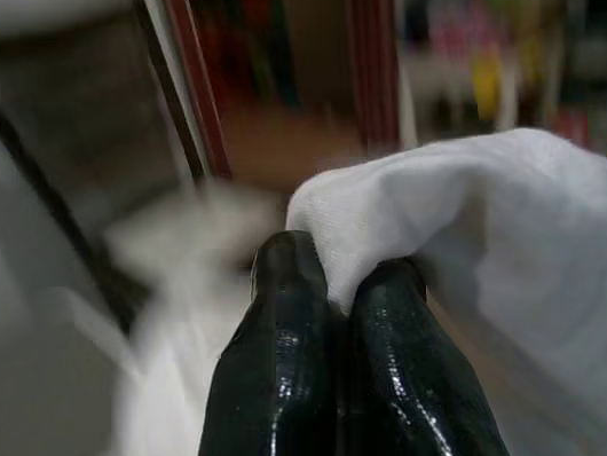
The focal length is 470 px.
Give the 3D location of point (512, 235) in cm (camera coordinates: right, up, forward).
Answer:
(4.2, -0.2, 9.4)

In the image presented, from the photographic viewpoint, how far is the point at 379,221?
7.8cm

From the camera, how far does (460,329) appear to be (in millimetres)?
95

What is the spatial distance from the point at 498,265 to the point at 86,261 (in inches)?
34.32

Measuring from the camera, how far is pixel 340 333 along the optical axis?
2.79 inches

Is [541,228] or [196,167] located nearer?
[541,228]

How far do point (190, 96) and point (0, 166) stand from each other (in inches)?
17.02

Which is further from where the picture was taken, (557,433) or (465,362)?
(557,433)

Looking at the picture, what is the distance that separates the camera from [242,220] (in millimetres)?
857

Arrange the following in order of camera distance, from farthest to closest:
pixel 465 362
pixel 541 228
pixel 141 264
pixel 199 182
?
pixel 199 182, pixel 141 264, pixel 541 228, pixel 465 362

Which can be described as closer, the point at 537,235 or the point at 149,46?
the point at 537,235

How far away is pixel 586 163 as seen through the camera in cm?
10.8

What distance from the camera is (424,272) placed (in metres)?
0.091

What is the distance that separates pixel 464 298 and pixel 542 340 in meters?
0.024

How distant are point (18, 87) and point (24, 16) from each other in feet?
0.408

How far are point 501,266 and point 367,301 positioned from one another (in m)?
0.042

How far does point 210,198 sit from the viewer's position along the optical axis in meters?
0.944

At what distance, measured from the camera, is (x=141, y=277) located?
78.1 centimetres

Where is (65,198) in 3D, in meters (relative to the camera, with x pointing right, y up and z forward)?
(-0.492, 0.060, 0.955)

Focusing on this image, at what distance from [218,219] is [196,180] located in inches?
7.49

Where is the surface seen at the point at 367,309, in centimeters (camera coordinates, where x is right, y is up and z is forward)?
(0.9, -1.2, 6.8)

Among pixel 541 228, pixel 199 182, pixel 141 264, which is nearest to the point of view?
pixel 541 228

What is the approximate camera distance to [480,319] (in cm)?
9.7
